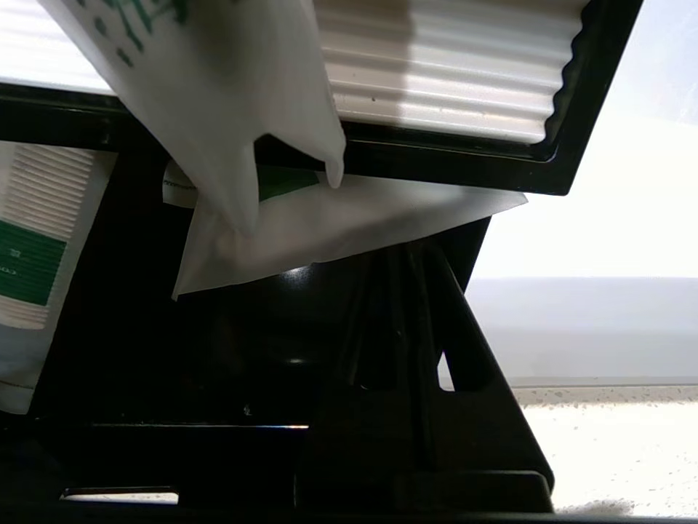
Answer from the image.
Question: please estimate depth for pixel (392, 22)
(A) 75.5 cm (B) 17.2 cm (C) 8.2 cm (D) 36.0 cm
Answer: (C) 8.2 cm

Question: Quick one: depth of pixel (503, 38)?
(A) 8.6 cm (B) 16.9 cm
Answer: (A) 8.6 cm

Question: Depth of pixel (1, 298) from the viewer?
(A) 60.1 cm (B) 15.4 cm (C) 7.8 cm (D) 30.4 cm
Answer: (B) 15.4 cm

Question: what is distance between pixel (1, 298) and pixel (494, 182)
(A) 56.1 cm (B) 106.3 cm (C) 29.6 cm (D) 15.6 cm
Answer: (D) 15.6 cm

